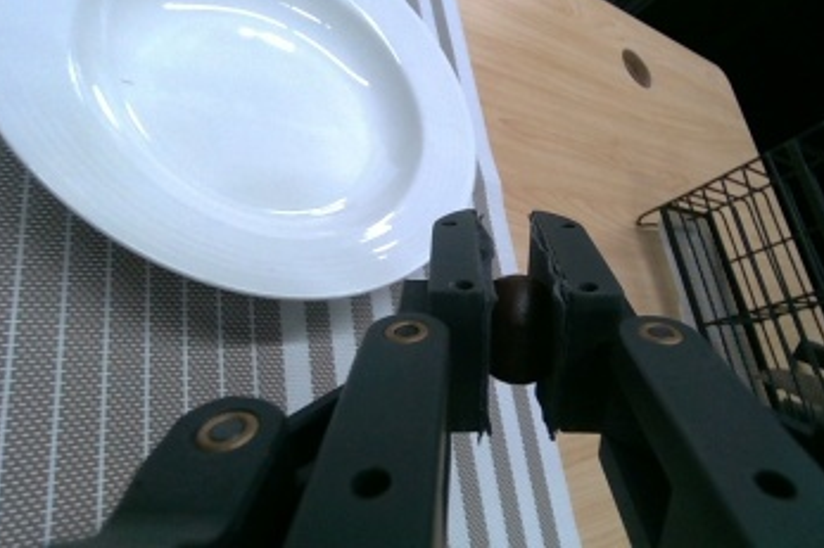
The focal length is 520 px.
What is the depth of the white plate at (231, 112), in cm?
22.0
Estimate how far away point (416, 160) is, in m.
0.272
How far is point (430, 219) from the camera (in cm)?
25.3
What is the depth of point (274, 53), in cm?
26.2
